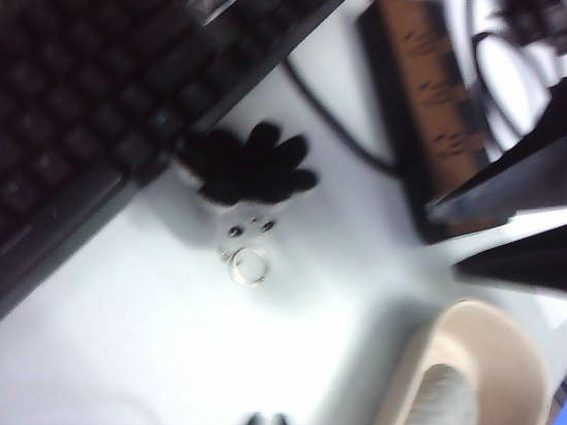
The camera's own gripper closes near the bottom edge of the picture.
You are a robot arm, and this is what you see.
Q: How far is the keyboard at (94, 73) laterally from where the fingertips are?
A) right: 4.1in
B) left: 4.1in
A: B
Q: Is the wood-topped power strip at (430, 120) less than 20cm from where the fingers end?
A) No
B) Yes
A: A
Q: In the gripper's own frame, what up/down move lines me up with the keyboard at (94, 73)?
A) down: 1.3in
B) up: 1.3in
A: B
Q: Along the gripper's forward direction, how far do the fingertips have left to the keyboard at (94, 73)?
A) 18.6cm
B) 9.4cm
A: A
